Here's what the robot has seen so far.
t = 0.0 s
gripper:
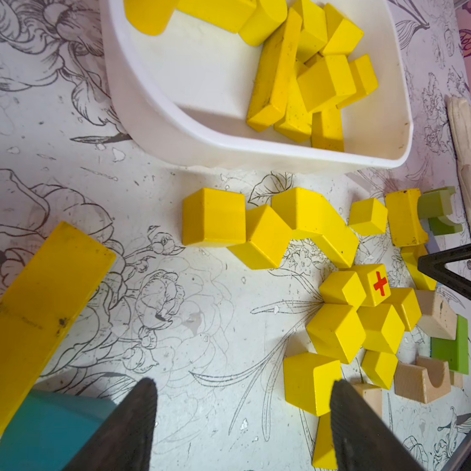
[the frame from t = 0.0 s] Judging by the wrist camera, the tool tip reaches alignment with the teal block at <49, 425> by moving down.
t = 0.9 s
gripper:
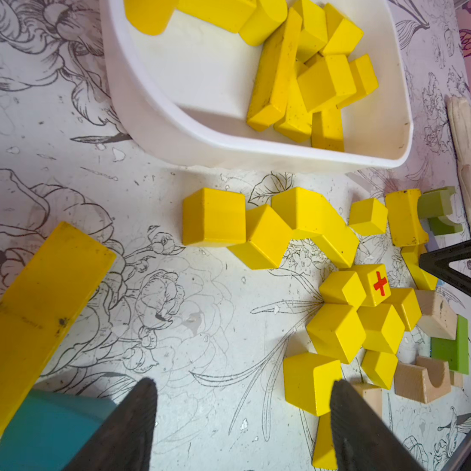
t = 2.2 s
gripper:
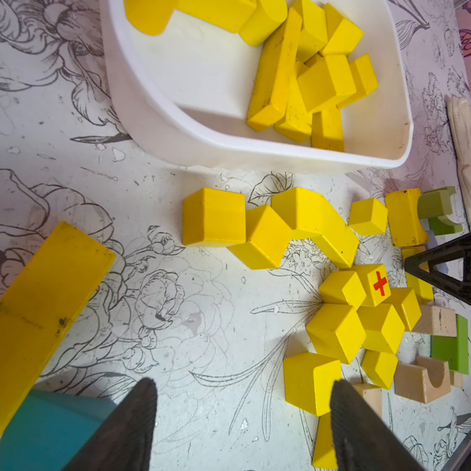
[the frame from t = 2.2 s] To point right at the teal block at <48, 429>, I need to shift 3.3 in to the left and 1.5 in down.
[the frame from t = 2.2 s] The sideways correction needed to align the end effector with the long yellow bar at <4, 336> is 3.9 in to the left.
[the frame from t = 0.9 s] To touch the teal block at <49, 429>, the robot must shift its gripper 3.3 in to the left, 1.5 in down and 0.5 in forward.
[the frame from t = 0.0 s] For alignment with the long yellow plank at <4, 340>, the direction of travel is left.
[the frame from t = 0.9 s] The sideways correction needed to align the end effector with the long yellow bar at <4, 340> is 3.9 in to the left.
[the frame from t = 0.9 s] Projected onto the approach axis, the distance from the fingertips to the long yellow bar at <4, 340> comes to 1.0 in.
